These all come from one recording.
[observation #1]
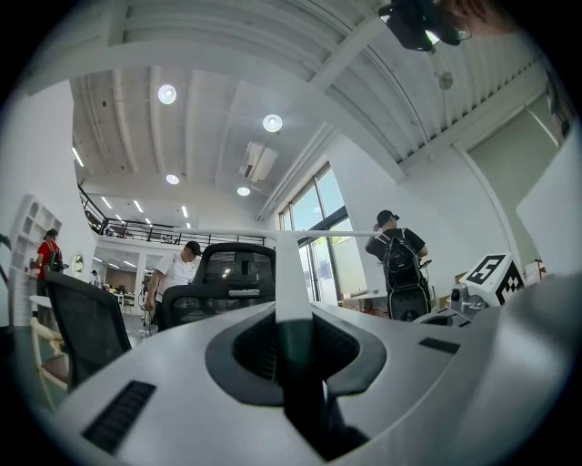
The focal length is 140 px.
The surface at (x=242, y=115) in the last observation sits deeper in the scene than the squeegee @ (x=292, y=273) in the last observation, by 9.9 ft.
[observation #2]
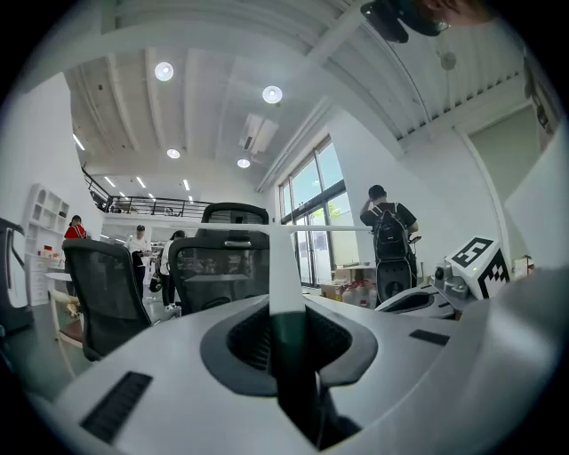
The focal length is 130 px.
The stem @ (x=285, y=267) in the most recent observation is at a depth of 0.3 ft.
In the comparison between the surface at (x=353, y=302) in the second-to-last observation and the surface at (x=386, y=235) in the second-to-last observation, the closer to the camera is the surface at (x=386, y=235) in the second-to-last observation.
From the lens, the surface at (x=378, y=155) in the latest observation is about 6.6 ft away.
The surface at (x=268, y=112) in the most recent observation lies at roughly 11.4 ft from the camera.
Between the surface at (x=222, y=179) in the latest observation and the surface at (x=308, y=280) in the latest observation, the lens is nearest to the surface at (x=308, y=280) in the latest observation.
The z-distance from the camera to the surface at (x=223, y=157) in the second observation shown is 17.0 ft.
